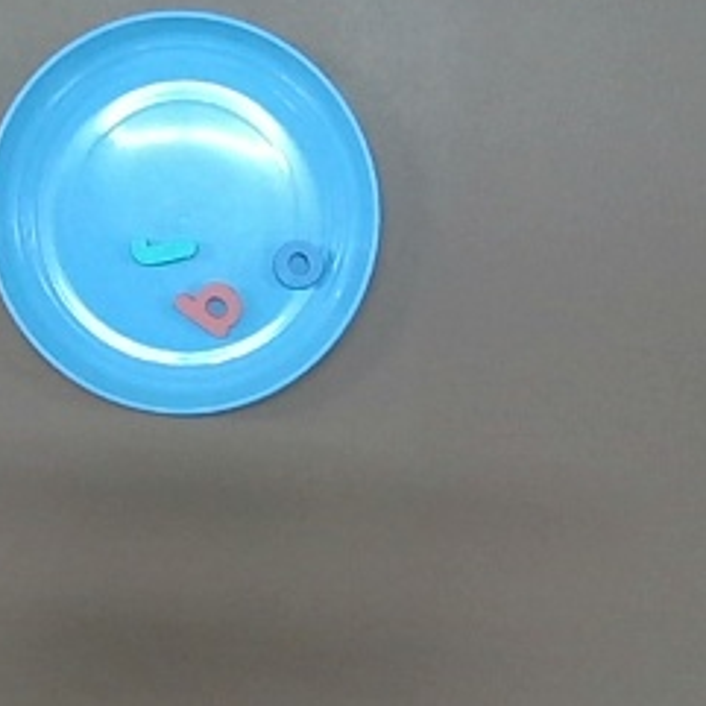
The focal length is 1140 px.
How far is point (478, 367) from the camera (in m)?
0.605
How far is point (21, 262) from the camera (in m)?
0.575
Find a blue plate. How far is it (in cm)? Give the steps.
Location: (80, 300)
Endpoints: (181, 13), (181, 417)
Size in pixels = 417 - 13 = 404 px
Physical size ~ 19.9 cm
Depth = focal length * physical size / size in pixels = 1140 * 19.9 / 404 = 56.2 cm
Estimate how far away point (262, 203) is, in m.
0.580
